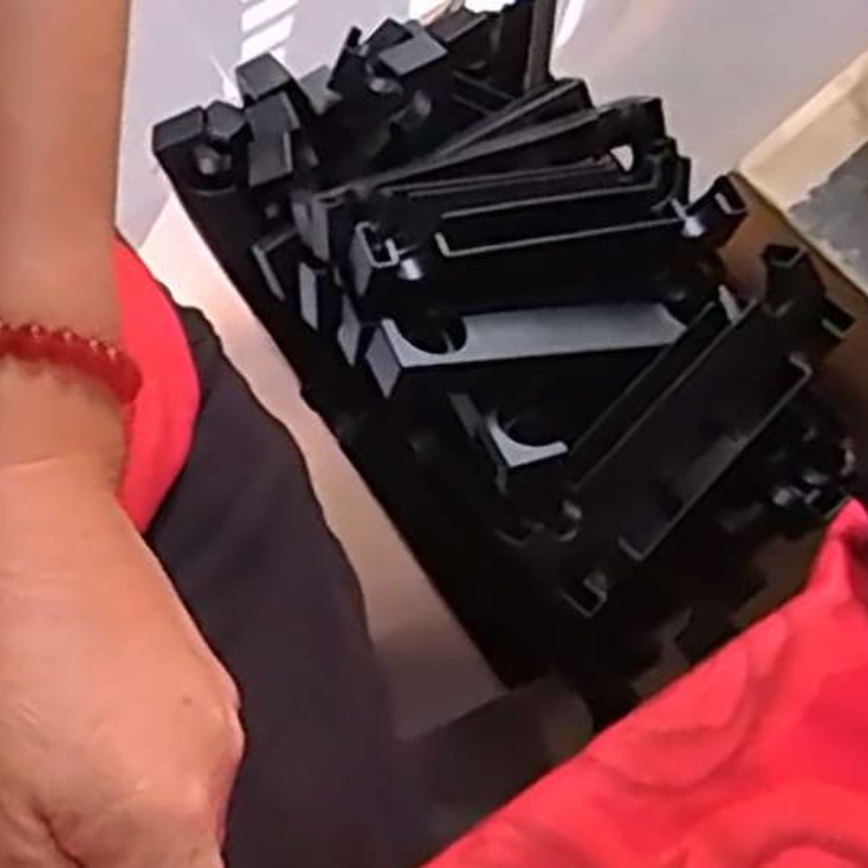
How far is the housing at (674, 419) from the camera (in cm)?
58.3
